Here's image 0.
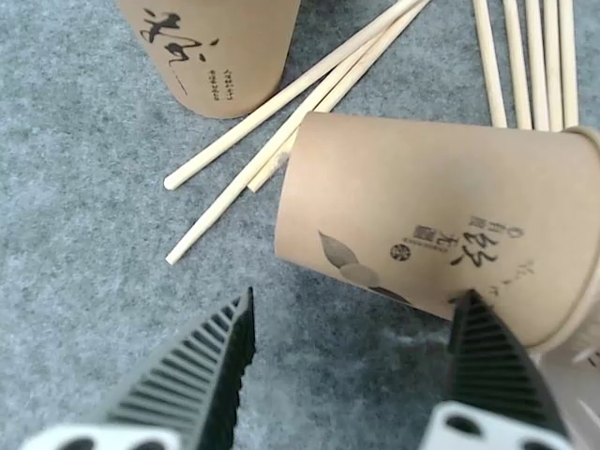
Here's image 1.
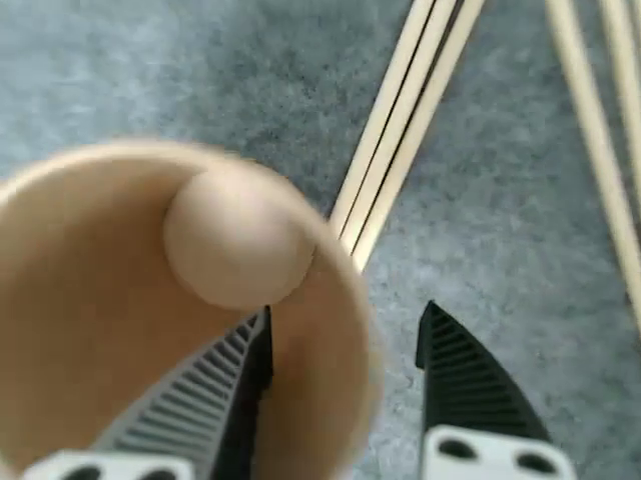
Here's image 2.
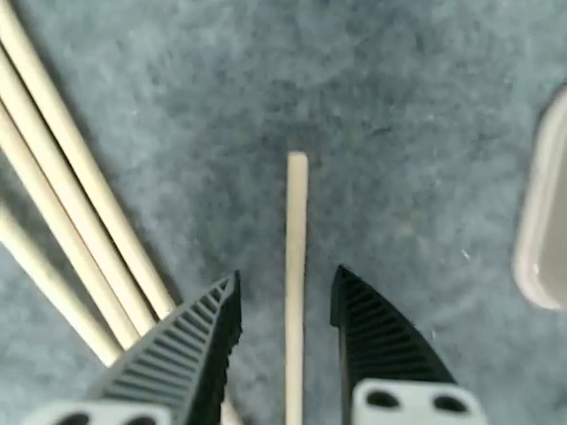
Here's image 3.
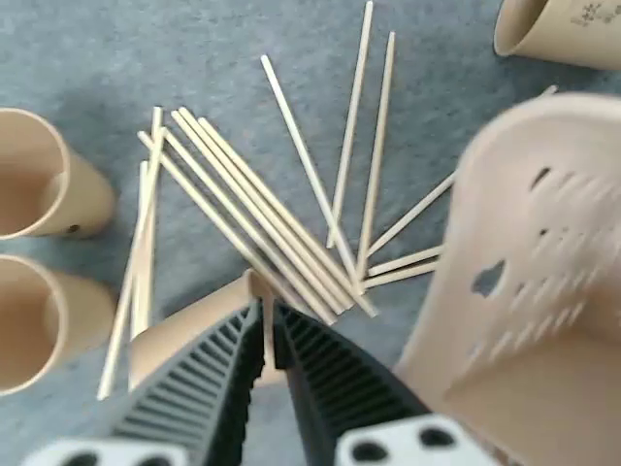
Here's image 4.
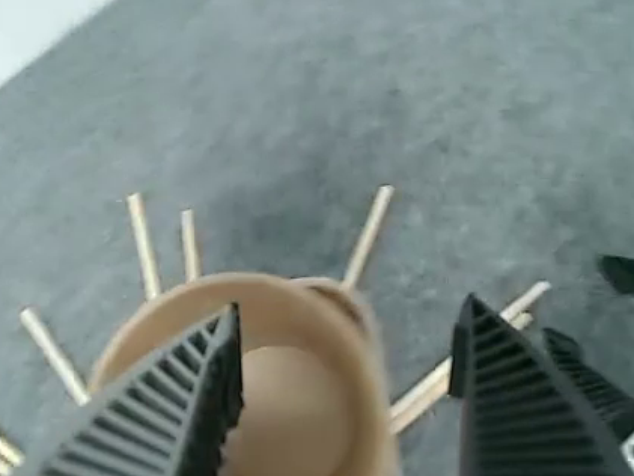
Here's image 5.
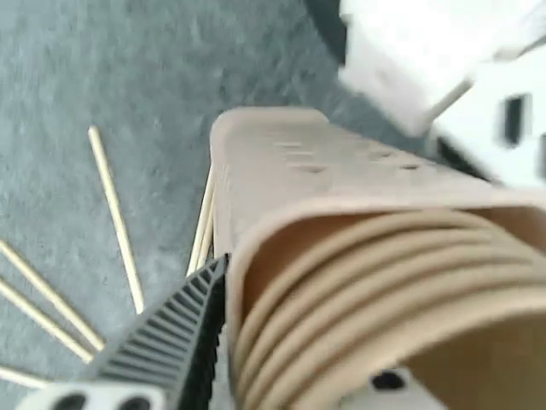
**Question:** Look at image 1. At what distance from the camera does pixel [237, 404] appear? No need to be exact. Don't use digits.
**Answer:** Nine centimetres

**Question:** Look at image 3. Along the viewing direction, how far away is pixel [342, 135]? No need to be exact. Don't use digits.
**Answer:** Thirty-one centimetres

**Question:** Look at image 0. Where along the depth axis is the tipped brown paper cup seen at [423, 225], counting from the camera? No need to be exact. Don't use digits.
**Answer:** Ten centimetres

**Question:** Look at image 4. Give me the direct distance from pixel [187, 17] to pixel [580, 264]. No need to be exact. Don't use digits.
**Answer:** Twenty-six centimetres

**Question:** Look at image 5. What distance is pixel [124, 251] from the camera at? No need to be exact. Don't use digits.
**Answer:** Twenty-eight centimetres

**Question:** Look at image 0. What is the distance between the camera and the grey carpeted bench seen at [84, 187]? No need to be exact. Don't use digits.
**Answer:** Sixteen centimetres

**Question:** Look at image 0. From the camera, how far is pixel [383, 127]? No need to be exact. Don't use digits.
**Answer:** Twelve centimetres

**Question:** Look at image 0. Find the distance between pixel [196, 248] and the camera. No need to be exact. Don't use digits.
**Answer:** Sixteen centimetres

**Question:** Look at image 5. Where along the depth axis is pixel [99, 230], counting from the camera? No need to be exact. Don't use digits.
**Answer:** Twenty-eight centimetres

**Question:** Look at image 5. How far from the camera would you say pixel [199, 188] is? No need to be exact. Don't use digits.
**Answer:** Twenty-six centimetres

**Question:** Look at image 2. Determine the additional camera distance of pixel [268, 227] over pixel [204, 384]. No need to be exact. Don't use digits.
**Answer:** Four centimetres

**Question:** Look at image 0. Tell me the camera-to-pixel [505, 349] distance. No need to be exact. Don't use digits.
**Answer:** Eight centimetres

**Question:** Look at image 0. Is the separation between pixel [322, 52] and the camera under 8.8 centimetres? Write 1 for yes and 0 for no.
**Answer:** 0

